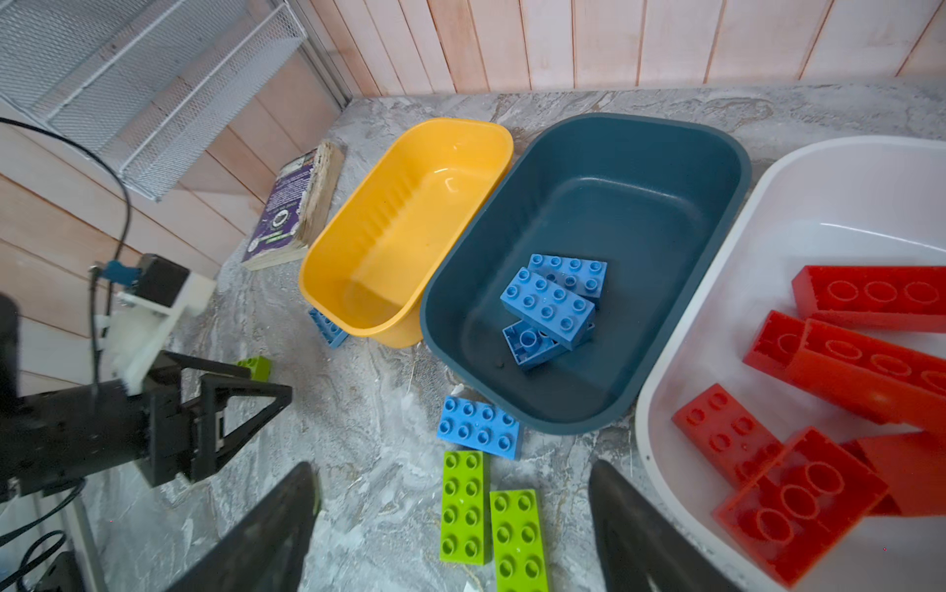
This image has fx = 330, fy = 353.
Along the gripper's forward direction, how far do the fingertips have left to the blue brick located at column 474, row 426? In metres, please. 0.121 metres.
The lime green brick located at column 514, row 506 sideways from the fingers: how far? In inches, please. Right 1.7 inches.
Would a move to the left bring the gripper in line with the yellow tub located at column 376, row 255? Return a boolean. True
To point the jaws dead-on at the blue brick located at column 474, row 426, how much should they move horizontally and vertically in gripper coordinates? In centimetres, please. Right 2.1 centimetres, down 11.5 centimetres.
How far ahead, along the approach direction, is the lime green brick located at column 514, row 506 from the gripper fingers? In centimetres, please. 7.3 centimetres.
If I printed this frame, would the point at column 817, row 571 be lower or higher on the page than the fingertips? Lower.
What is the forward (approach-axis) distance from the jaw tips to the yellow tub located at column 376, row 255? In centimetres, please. 32.3 centimetres.
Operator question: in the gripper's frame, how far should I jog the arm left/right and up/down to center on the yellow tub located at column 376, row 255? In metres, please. Left 0.087 metres, down 0.062 metres.
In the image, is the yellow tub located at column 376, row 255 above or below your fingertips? Above.
